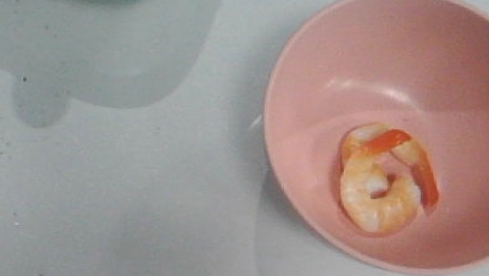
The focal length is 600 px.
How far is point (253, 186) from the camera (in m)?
0.322
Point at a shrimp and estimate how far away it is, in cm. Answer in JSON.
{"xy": [378, 211], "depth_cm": 30.1}
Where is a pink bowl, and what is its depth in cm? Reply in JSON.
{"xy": [407, 59], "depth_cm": 30.7}
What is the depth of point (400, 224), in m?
0.301
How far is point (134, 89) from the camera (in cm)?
33.0
